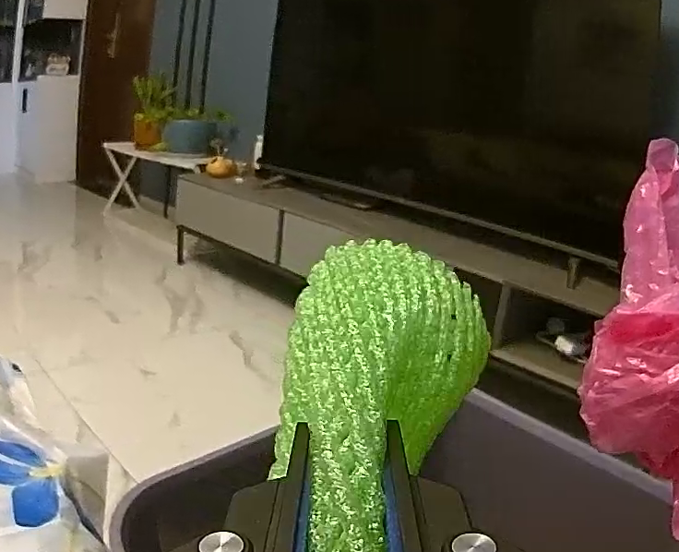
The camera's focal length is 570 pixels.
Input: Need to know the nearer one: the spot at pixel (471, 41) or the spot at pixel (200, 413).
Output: spot at pixel (200, 413)
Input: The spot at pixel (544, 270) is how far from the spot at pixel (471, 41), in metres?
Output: 0.70
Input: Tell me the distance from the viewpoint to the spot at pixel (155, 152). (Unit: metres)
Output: 2.46
